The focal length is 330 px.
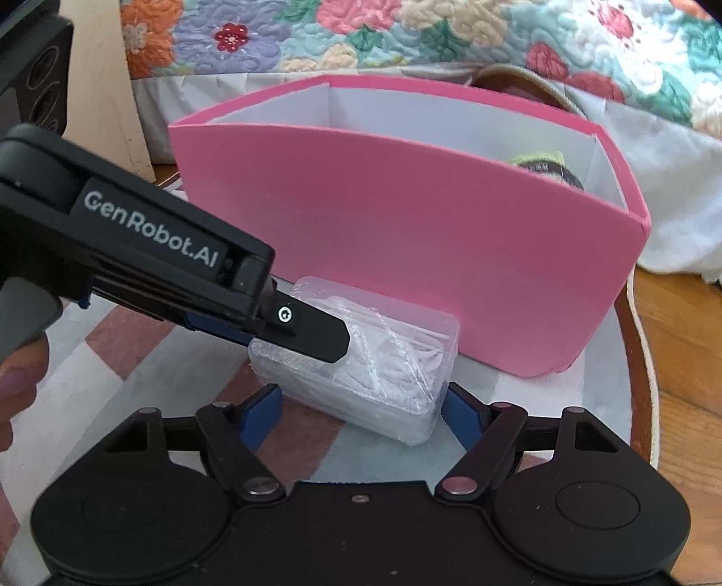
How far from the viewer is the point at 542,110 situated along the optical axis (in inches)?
8.72

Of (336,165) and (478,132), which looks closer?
(336,165)

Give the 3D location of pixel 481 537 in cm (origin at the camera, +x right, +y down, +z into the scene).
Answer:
(2.0, 3.7, 4.4)

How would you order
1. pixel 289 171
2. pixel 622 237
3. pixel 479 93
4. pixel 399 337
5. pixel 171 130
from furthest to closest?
1. pixel 479 93
2. pixel 171 130
3. pixel 289 171
4. pixel 399 337
5. pixel 622 237

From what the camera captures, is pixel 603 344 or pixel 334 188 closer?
pixel 334 188

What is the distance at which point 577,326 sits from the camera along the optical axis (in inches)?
5.29

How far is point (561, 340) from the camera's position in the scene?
14.5cm

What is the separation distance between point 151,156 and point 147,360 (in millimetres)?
414

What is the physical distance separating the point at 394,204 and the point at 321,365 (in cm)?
7.7

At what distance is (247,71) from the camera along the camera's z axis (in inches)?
13.32

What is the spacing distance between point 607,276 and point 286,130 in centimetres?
15.9

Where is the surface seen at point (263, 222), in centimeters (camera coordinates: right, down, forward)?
(-6.0, -5.8, 20.3)

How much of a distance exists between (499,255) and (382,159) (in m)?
0.064

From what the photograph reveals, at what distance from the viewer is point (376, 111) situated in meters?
0.305

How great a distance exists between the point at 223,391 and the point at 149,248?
12.9 centimetres

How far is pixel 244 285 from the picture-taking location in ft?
0.260

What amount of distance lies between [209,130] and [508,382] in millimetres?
229

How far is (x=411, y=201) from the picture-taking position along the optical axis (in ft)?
0.459

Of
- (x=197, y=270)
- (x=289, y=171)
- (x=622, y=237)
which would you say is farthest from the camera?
(x=289, y=171)

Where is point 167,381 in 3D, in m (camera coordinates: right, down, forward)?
(-0.114, 0.040, 0.176)

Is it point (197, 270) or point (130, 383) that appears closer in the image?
point (197, 270)

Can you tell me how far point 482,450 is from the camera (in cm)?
6.9

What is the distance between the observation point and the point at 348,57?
326 mm
